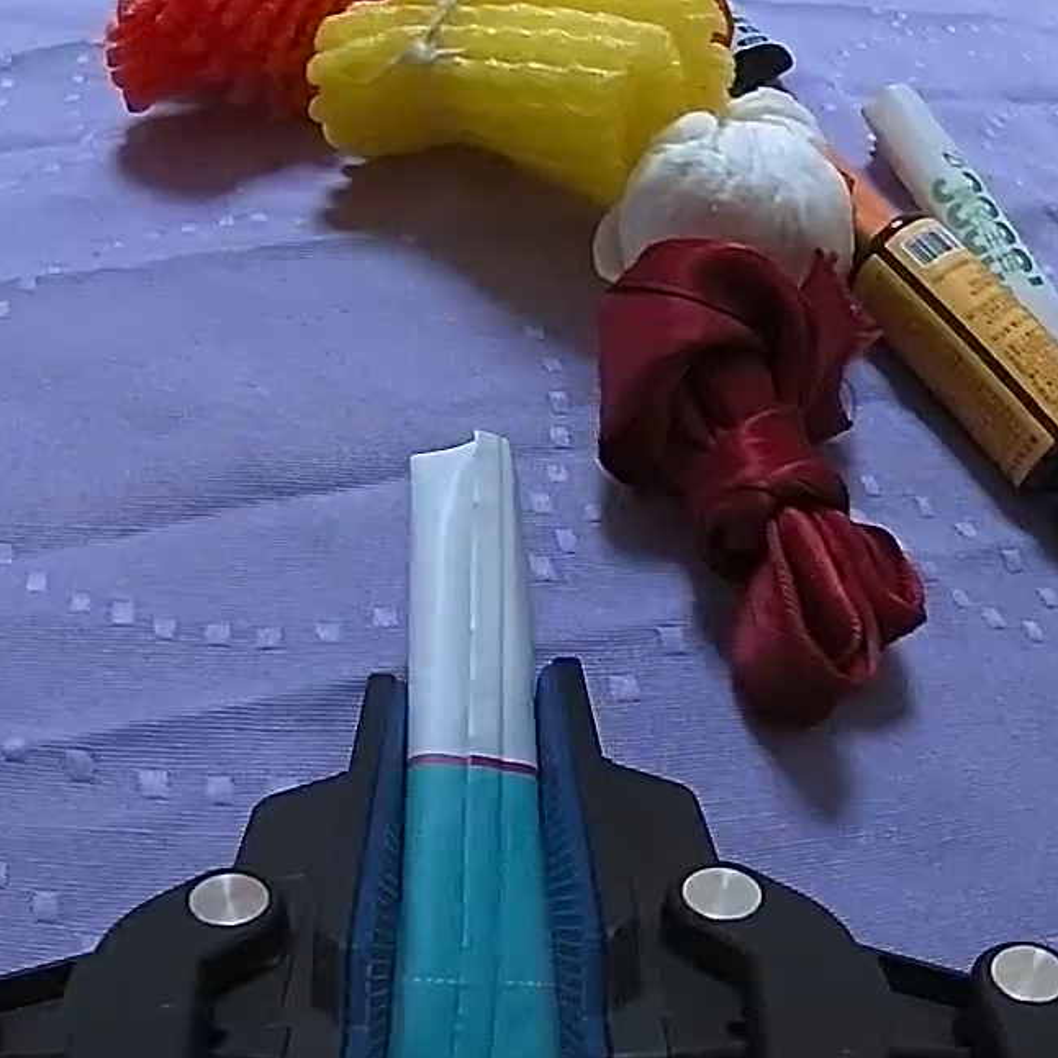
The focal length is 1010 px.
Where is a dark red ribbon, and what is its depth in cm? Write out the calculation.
Location: (724, 366)
Edge pixels: (706, 241), (800, 723)
Size in the image = √((800 - 706)² + (723 - 241)²) = 491 px
Real size ≈ 6.9 cm
Distance = focal length × real size / size in the image = 1010 × 6.9 / 491 = 14.2 cm
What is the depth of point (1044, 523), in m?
0.155
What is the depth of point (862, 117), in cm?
23.4
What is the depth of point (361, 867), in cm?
8.0
